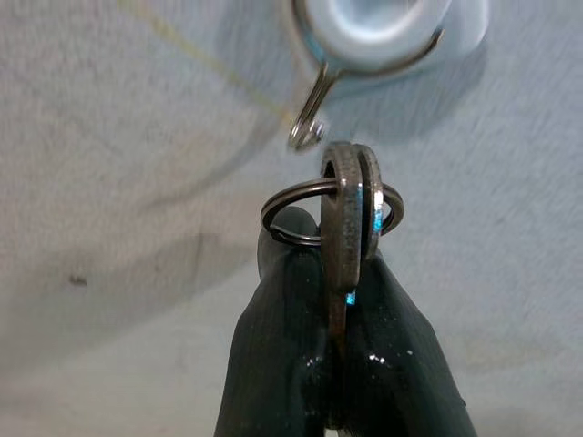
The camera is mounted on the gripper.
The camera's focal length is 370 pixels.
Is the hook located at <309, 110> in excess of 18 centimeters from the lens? No
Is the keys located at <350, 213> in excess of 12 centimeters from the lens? No
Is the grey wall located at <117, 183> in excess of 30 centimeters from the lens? No
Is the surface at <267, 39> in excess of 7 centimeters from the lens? Yes
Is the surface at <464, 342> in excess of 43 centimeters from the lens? No
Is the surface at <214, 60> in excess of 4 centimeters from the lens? Yes
